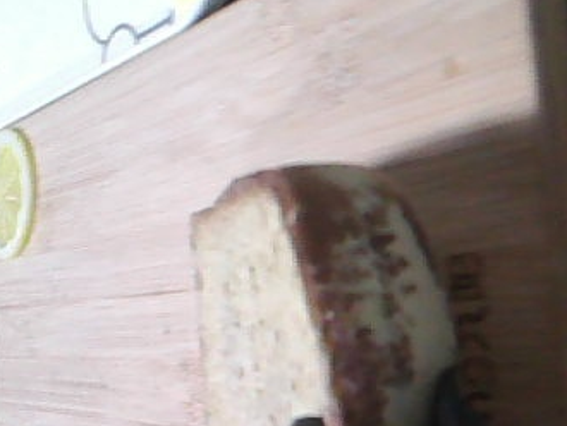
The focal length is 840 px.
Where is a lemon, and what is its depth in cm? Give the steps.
Location: (7, 198)
Endpoints: (8, 129), (8, 256)
Span in the image = 256 - 129 = 127 px
Physical span ≈ 5.6 cm
Distance from the camera = focal length · physical span / span in the image = 840 · 5.6 / 127 = 37.0 cm
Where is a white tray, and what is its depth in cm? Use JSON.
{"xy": [4, 24], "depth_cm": 43.0}
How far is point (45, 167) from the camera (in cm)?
35.5
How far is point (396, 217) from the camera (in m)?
0.12
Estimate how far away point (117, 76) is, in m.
0.31
